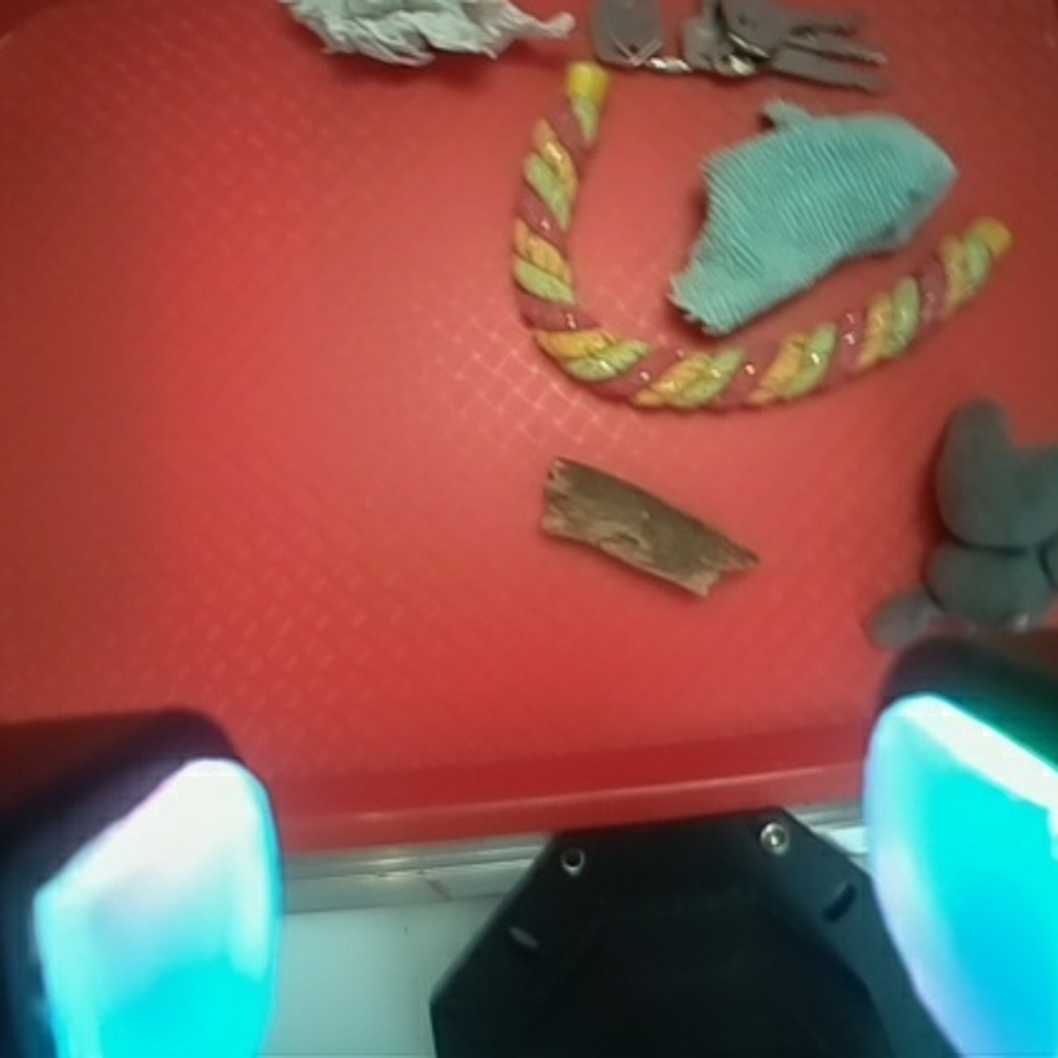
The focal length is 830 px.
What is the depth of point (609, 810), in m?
0.25
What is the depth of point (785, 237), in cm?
24.1
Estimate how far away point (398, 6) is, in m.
0.25
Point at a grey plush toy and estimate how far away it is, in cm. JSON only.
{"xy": [1008, 556], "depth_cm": 23.8}
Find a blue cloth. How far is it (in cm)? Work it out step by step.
Pixel: (812, 197)
Edge pixels: (697, 244), (917, 134)
Span in pixels = √((917 − 697)² + (244 − 134)²) = 246 px
Real span ≈ 7.2 cm
Depth = focal length × real span / span in pixels = 830 × 7.2 / 246 = 24.3 cm
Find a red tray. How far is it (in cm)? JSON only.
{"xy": [237, 418], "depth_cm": 26.2}
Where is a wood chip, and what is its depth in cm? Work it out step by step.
Pixel: (601, 511)
Edge pixels: (545, 489), (738, 569)
Span in pixels = √((738 − 545)² + (569 − 489)²) = 209 px
Real span ≈ 6.3 cm
Depth = focal length × real span / span in pixels = 830 × 6.3 / 209 = 25.0 cm
